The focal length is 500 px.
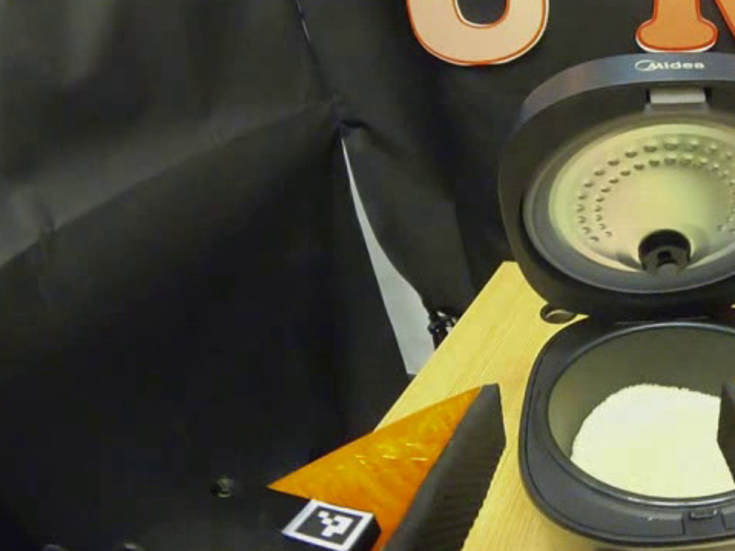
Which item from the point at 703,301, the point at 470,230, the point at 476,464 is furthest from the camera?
the point at 470,230

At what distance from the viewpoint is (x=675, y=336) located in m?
0.360

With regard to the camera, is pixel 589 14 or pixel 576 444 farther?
pixel 589 14

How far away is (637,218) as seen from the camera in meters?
0.309

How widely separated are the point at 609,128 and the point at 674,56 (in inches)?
2.36

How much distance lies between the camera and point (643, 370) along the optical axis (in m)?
0.397

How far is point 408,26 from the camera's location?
0.856m

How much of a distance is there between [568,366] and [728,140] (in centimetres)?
24.3

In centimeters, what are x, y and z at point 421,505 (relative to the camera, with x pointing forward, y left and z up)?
(9.3, -0.5, -5.4)

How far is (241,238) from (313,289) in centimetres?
24.5

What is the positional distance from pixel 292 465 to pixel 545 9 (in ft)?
3.617

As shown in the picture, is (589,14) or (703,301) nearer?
(703,301)

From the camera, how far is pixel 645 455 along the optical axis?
13.72 inches

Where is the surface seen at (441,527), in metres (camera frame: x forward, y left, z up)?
(0.096, -0.009, -0.062)

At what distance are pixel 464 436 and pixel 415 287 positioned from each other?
3.730 feet

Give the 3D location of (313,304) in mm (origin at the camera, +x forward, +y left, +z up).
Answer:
(1072, 120, -72)

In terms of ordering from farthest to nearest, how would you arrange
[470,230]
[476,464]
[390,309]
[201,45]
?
1. [390,309]
2. [470,230]
3. [201,45]
4. [476,464]

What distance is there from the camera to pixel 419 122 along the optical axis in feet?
3.190

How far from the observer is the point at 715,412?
351 millimetres

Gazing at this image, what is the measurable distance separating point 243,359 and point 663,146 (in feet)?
2.734

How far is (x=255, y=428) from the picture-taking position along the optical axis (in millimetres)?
931

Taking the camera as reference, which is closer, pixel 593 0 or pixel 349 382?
pixel 593 0

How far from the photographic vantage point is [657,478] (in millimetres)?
320
